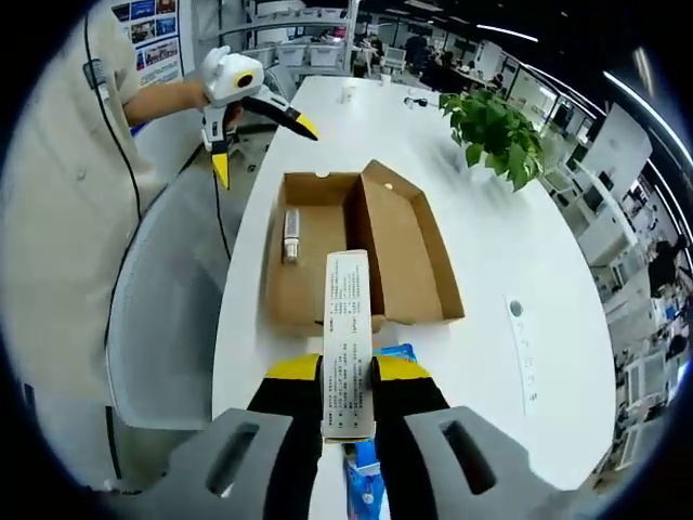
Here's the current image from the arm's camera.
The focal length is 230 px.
How far off is the grey chair at (162, 314) from the potted plant at (493, 130)? Tell me briefly. I'd say 80.7 cm.
Check whether the width of the long white printed carton at (347, 324) is under 1 cm. Return a boolean. False
Say the depth of the grey chair at (162, 314). Tell me briefly. Somewhere near 25.8 cm.
